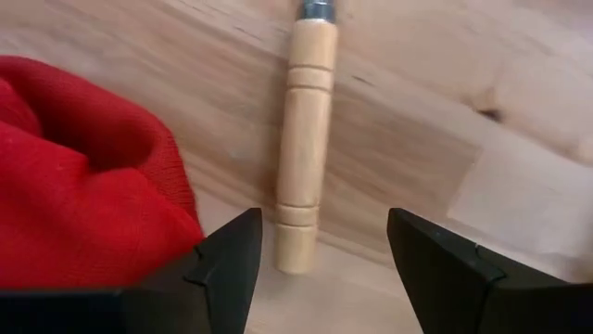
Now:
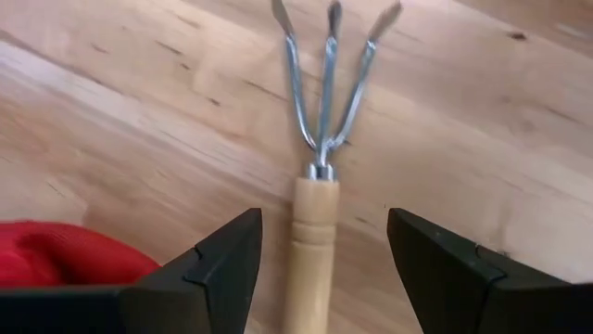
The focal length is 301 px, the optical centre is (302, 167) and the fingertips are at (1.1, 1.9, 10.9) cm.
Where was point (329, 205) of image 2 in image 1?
[326, 48]
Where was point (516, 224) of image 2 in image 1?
[509, 85]
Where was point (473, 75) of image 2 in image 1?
out of view
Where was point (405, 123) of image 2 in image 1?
out of view
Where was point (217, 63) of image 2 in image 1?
out of view
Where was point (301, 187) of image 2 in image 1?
[297, 32]
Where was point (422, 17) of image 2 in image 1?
out of view
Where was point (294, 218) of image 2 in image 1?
[289, 66]
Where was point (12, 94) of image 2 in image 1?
out of view
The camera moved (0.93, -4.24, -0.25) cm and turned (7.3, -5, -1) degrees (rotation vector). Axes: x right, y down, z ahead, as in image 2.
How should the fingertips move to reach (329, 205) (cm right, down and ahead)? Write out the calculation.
Match in image 1: (326, 48)
Lens distortion: small
Corrected for the turn = (326, 48) rotated by (-7.3, 5, 1) degrees = (353, 90)
Parallax in y = 90 - 205 = -115 px
Pixels from centre = 90 - 167 = -77 px
Depth = (focal length × move down - pixels from centre × move ahead) / parallax = (301 × (-4.24) - (-77) × (-0.25)) / (-115) = (-1276.24 - 19.25) / (-115) = -1295.49 / (-115) = 11.3 cm
Right of the camera = (x - centre x) × depth / focal length = (329 - 302) × 11.3 / 301 = 1.0 cm
Down from the camera = (y - centre y) × depth / focal length = (205 - 167) × 11.3 / 301 = 1.4 cm
From the fingertips = (right, down, depth) - fingertips = (1.0, 1.4, 11.3) - (1.1, 1.9, 10.9) = (-0.1, -0.5, 0.4) cm
Would the fingertips close on that exact spot? maybe
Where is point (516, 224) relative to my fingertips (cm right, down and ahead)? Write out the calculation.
Match in image 1: (509, 85)
Lens distortion: small
Corrected for the turn = (509, 85) rotated by (-7.3, 5, 1) degrees = (545, 125)
Parallax in y = 125 - 224 = -99 px
Pixels from centre = 125 - 167 = -42 px
Depth = (focal length × move down - pixels from centre × move ahead) / parallax = (301 × (-4.24) - (-42) × (-0.25)) / (-99) = (-1276.24 - 10.5) / (-99) = -1286.74 / (-99) = 13.0 cm
Right of the camera ≈ 9.4 cm
Down from the camera ≈ 2.5 cm
From the fingertips = (right, down, depth) - fingertips = (9.4, 2.5, 13.0) - (1.1, 1.9, 10.9) = (8.3, 0.6, 2.1) cm
Would the fingertips close on that exact spot? no
